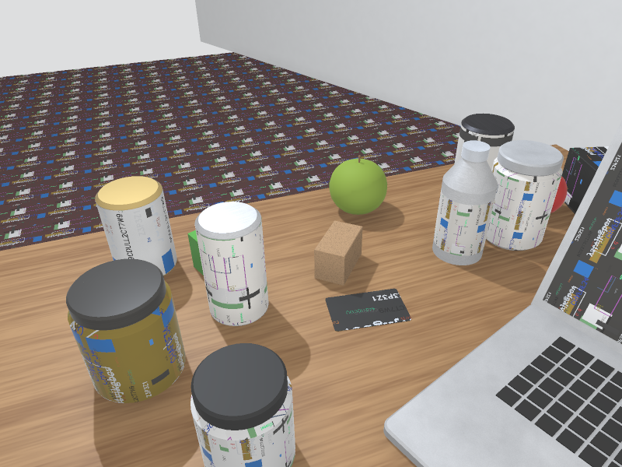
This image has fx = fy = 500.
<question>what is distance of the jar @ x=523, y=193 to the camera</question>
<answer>59.3 cm.</answer>
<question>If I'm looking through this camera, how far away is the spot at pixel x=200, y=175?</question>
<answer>273.0 cm.</answer>
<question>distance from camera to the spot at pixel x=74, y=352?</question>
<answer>51.3 cm.</answer>
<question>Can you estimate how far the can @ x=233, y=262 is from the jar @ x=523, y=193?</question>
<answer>35.3 cm.</answer>
